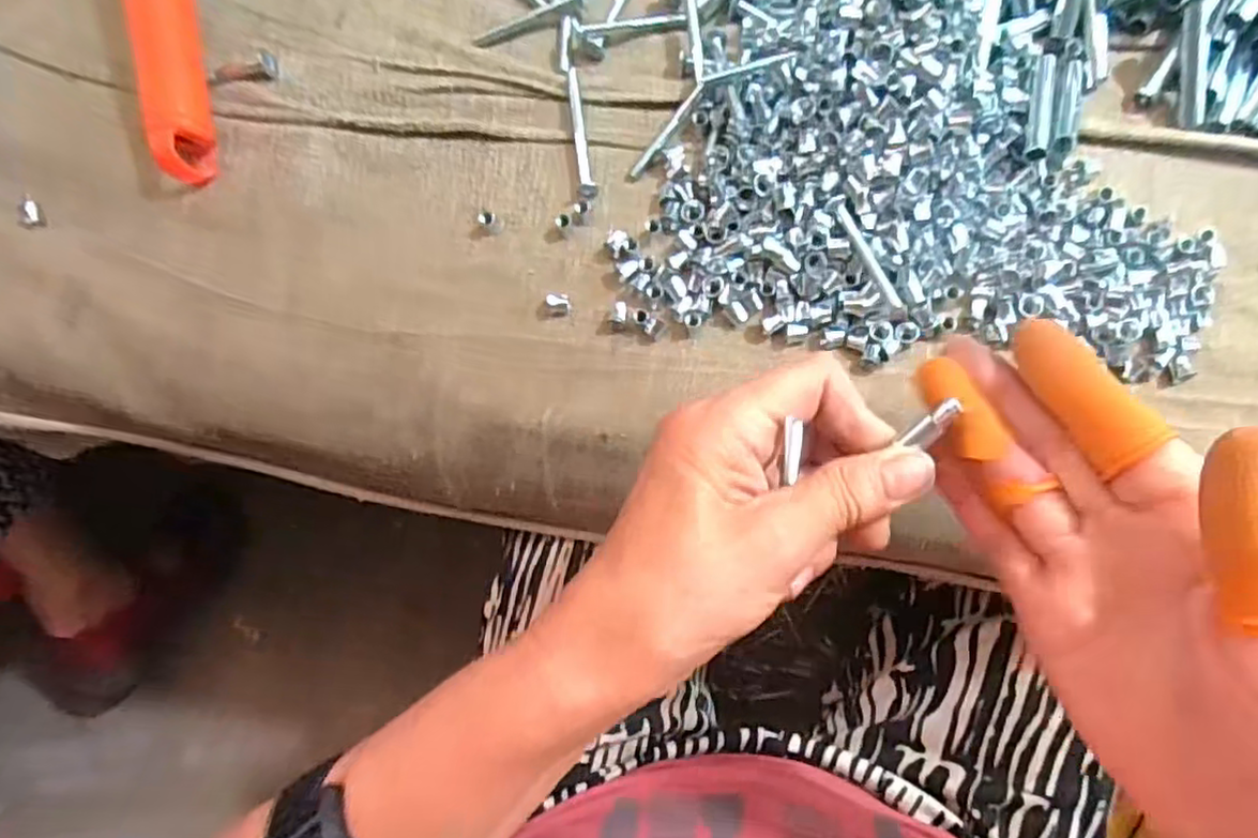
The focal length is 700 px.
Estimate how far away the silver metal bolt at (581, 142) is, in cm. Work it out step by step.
Opposite edges: (571, 67), (589, 200)
Real span ≈ 6.2 cm
Apparent span = √((589 - 571)² + (200 - 67)²) = 134 px
Depth = focal length · real span / apparent span = 700 · 6.2 / 134 = 32.4 cm
